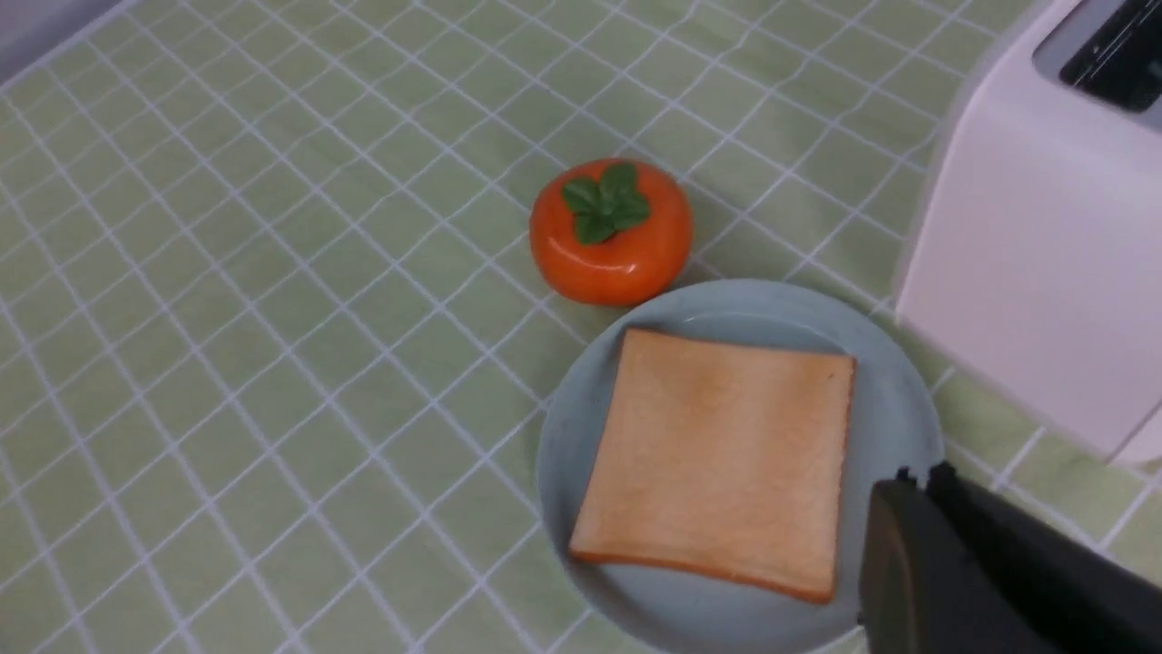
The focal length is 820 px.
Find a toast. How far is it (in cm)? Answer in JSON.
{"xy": [712, 493], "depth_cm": 37.1}
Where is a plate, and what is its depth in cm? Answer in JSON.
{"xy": [695, 614], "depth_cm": 36.7}
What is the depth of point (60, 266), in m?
0.585
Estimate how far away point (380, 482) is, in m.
0.440
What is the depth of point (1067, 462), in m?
0.374
